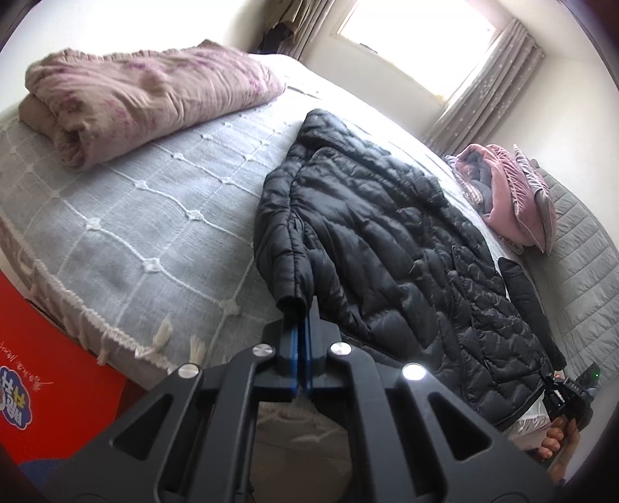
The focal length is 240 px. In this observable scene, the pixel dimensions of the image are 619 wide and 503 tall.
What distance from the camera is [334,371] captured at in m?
0.073

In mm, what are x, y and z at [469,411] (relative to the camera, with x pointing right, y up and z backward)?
(49, -48, -42)

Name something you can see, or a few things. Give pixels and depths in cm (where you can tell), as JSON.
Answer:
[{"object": "red box", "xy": [54, 372]}, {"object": "grey bedspread", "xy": [163, 201]}, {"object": "window", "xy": [418, 43]}, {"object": "folded pink floral quilt", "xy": [143, 101], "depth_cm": 18.1}, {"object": "black quilted puffer jacket", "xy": [391, 240]}]

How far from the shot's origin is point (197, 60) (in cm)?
28.4

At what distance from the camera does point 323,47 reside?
6.191 feet

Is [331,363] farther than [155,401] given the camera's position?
Yes

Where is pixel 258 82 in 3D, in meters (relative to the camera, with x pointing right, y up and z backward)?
(-0.084, 0.334, -0.402)

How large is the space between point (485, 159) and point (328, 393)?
4.955 ft

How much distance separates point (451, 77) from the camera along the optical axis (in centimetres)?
179.2

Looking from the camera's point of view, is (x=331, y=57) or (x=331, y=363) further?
(x=331, y=57)

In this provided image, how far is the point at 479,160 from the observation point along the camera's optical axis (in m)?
1.066

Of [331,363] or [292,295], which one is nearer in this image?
[331,363]

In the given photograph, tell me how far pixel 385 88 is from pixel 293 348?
2821 millimetres

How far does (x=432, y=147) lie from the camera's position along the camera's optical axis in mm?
2178

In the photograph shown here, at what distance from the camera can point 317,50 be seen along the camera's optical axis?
191.8cm

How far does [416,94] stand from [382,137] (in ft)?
6.551

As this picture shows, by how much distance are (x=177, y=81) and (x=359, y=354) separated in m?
0.356

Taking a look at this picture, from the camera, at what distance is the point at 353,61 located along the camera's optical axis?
6.377 ft
